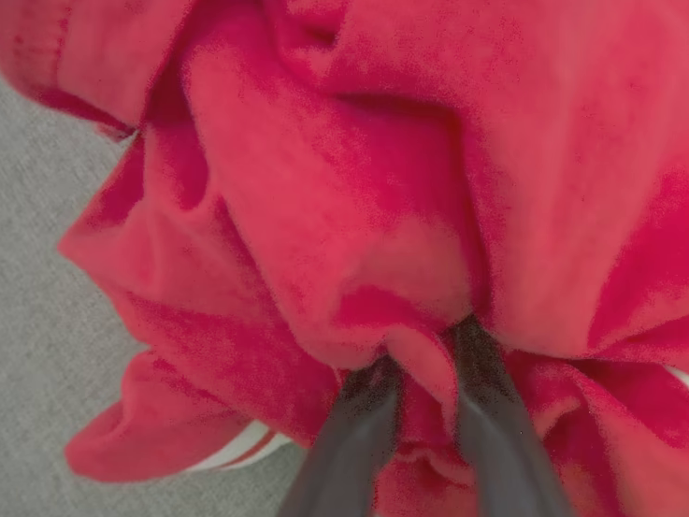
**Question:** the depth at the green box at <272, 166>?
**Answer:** Green box not found.

**Question:** Estimate the distance from the camera to the point at <36, 512>.
**Answer:** 144 millimetres.

